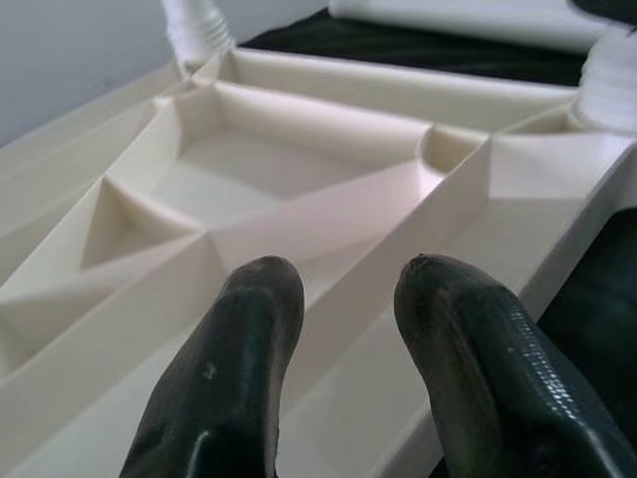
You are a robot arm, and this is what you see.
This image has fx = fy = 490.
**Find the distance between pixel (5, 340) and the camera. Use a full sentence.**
The camera sees pixel (5, 340) at a depth of 19.9 centimeters.

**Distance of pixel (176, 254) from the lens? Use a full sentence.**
The scene depth at pixel (176, 254) is 19.2 centimeters.

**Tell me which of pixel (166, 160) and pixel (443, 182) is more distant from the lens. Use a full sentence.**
As for pixel (166, 160) and pixel (443, 182), the farther away is pixel (166, 160).

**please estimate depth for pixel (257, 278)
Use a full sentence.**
The distance between the lens and pixel (257, 278) is 8.0 centimeters.

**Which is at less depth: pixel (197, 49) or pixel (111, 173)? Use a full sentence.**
Of pixel (197, 49) and pixel (111, 173), the one in front from the camera's view is pixel (111, 173).

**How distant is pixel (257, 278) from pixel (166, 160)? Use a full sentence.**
Pixel (166, 160) and pixel (257, 278) sit about 26.6 centimeters from each other.

